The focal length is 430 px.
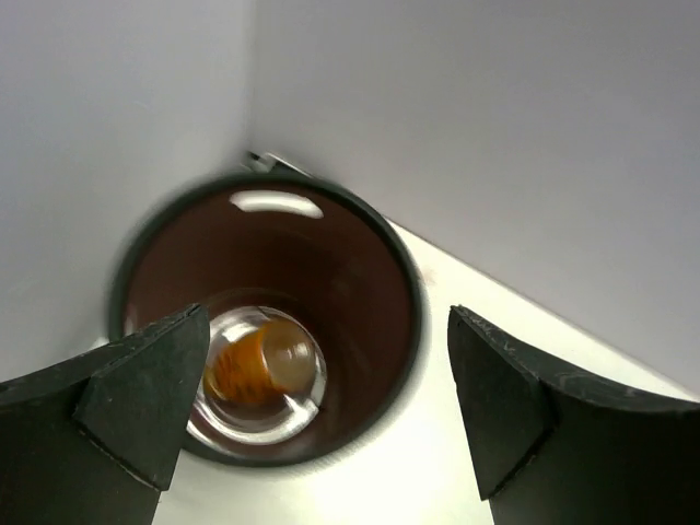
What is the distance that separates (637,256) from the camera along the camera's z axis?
1.545ft

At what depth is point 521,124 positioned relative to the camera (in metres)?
0.40

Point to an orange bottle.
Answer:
(254, 368)

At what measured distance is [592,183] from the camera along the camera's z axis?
42.1cm

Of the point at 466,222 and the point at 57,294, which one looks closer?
the point at 57,294

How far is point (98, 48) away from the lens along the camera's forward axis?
0.29 m

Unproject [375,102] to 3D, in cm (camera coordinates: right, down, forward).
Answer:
(3.6, -17.5, 45.5)

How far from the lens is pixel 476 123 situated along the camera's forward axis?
1.390 ft

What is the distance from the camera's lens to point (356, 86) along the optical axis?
449 mm

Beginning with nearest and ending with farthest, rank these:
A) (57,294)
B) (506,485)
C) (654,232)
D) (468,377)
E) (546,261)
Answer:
(506,485) → (468,377) → (57,294) → (654,232) → (546,261)

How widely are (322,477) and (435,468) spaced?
0.433 feet

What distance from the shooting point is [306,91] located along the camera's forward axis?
19.01 inches

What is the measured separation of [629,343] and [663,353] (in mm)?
42

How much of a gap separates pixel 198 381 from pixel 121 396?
49mm

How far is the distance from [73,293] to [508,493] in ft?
1.44

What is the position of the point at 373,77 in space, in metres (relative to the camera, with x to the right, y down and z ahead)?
(0.032, -0.191, 0.430)

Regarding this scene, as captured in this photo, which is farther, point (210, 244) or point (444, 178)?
point (444, 178)

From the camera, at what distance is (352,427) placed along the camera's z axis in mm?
249
